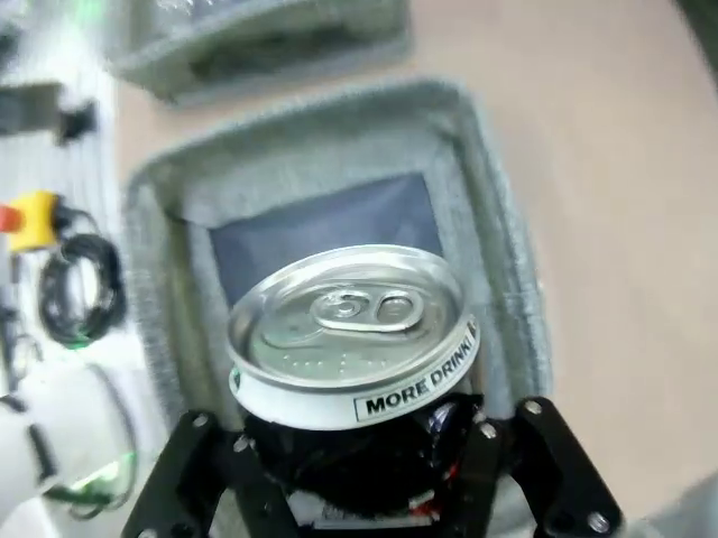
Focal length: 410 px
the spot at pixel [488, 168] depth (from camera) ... 21.3 centimetres
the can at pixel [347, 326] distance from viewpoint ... 11.9 centimetres
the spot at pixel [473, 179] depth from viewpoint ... 25.1 centimetres
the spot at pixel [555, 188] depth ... 28.3 centimetres
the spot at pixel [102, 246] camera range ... 44.5 centimetres
